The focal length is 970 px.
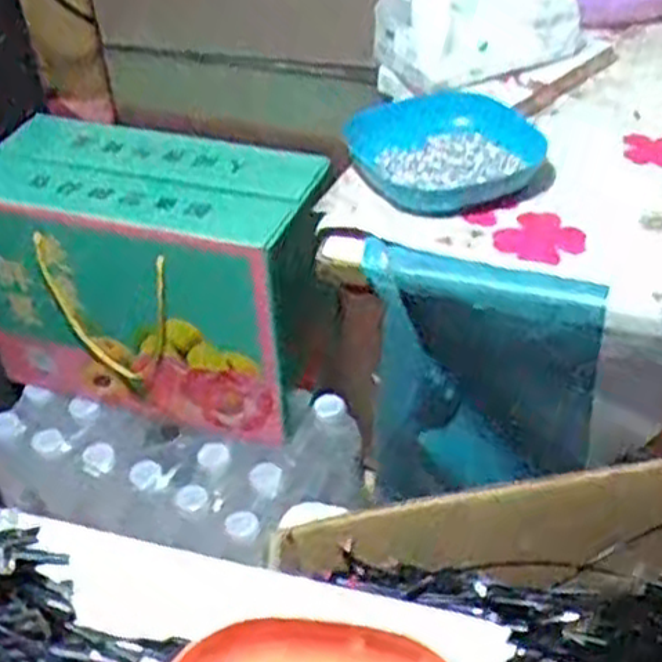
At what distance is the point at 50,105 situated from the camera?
39.12 inches

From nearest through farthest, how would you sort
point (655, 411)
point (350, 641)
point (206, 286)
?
point (350, 641)
point (655, 411)
point (206, 286)

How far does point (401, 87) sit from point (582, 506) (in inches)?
14.65

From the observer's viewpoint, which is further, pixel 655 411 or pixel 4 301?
pixel 4 301

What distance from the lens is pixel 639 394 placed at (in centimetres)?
67.4

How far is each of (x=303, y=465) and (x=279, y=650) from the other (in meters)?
0.50

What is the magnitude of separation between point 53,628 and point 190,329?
17.99 inches

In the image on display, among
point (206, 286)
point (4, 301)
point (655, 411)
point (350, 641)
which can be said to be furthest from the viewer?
point (4, 301)

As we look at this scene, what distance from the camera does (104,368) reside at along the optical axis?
0.97m

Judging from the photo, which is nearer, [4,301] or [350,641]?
[350,641]

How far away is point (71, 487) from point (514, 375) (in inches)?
19.70

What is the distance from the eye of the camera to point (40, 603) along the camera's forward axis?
45.4cm

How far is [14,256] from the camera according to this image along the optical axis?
90.6cm

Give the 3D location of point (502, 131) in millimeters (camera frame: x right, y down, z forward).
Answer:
(131, -152, 739)

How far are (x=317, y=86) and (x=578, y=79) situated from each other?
0.745ft

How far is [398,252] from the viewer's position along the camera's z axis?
0.66 metres

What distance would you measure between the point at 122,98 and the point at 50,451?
357 mm

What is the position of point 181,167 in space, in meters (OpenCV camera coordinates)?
(-0.136, -0.148, 0.893)

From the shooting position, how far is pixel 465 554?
0.72 m

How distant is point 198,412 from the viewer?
950 mm

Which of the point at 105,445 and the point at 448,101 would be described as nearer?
the point at 448,101

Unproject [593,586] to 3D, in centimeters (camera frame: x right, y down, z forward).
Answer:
(18.2, 17.7, 66.3)

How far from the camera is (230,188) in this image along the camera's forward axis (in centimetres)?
86.8
